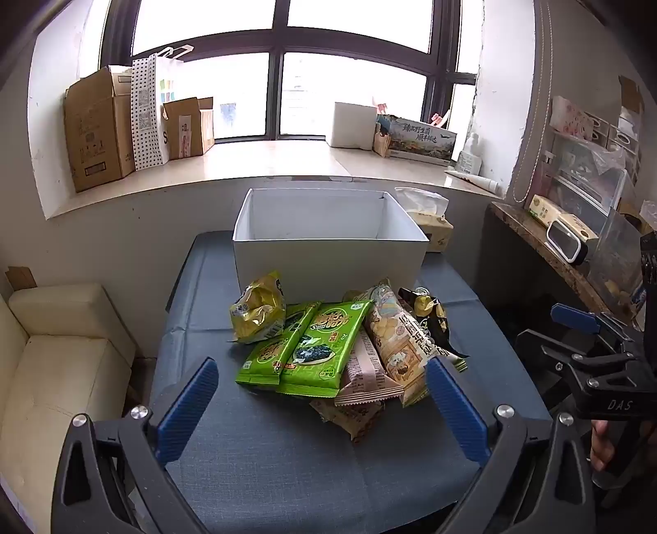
- How much jaw opening does the yellow snack bag require (inches)?
- 3.0 in
